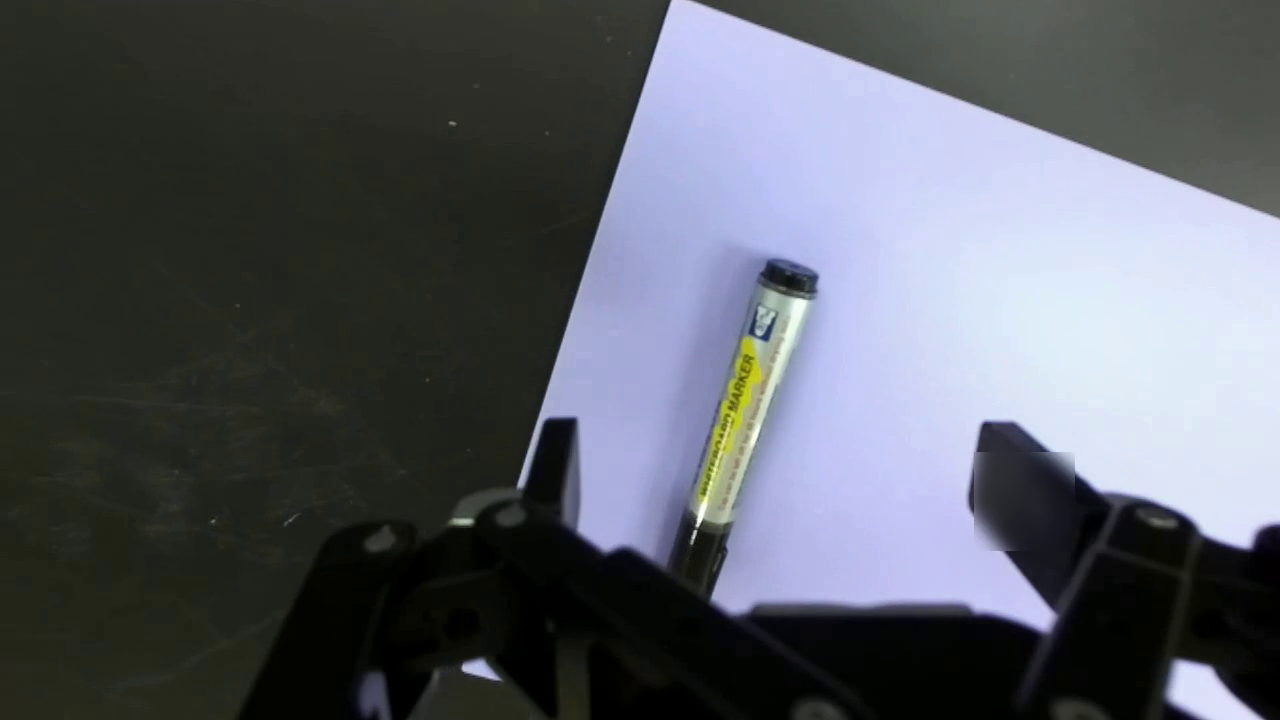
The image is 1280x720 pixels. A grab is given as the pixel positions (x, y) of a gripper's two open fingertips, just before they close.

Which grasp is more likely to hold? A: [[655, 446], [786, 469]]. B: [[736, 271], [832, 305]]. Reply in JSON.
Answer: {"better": "A", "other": "off_balance"}

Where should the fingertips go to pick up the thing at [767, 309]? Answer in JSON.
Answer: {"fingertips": [[678, 407], [786, 432]]}

